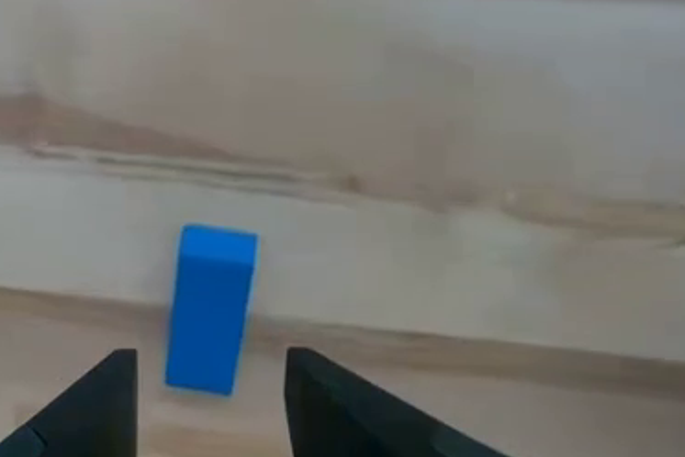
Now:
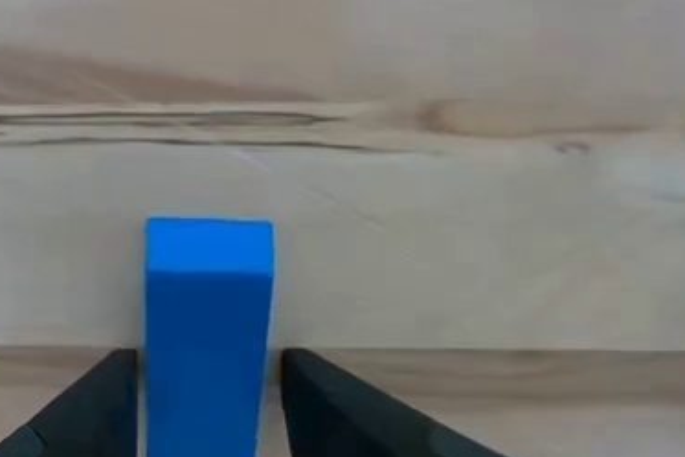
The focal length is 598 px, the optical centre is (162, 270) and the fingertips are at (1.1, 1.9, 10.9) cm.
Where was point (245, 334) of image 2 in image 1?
[233, 301]
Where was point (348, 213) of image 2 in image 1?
[303, 234]
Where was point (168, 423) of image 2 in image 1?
[181, 353]
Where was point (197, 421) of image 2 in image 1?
[200, 353]
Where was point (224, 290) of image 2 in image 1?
[225, 273]
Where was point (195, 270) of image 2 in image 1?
[208, 257]
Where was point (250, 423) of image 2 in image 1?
[232, 360]
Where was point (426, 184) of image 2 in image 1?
[350, 222]
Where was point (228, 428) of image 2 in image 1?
[217, 362]
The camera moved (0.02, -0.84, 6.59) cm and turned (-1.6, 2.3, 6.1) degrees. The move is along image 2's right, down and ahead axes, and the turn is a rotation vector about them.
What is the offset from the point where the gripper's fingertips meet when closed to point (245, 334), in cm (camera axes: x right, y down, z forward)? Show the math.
Same point in image 1: (233, 301)
Lens distortion: small
Corrected for the turn = (233, 301) rotated by (1.6, -2.3, -6.1) degrees = (211, 278)
Shift in y = 278 - 334 = -56 px
Pixels from centre = 278 - 270 = 8 px
Depth = (focal length * move down - pixels from centre * move ahead) / shift = (598 * (-0.84) - 8 * 6.59) / (-56) = (-502.32 - 52.72) / (-56) = -555.04 / (-56) = 9.9 cm
Right of the camera = (x - centre x) * depth / focal length = (245 - 162) * 9.9 / 598 = 1.4 cm
Down from the camera = (y - centre y) * depth / focal length = (334 - 270) * 9.9 / 598 = 1.1 cm
Offset = (right, down, depth) - fingertips = (1.4, 1.1, 9.9) - (1.1, 1.9, 10.9) = (0.3, -0.8, -1.0) cm
Between the fingers? maybe
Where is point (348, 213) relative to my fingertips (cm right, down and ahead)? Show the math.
Same point in image 1: (303, 234)
Lens distortion: small
Corrected for the turn = (303, 234) rotated by (1.6, -2.3, -6.1) degrees = (273, 204)
Shift in x = 273 - 348 = -75 px
Pixels from centre = 273 - 162 = 111 px
Depth = (focal length * move right - pixels from centre * move ahead) / shift = (598 * 0.02 - 111 * 6.59) / (-75) = (11.96 - 731.49) / (-75) = -719.53 / (-75) = 9.6 cm
Right of the camera = (x - centre x) * depth / focal length = (348 - 162) * 9.6 / 598 = 3.0 cm
Down from the camera = (y - centre y) * depth / focal length = (213 - 270) * 9.6 / 598 = -0.9 cm
Offset = (right, down, depth) - fingertips = (3.0, -0.9, 9.6) - (1.1, 1.9, 10.9) = (1.9, -2.8, -1.3) cm
Between the fingers? no
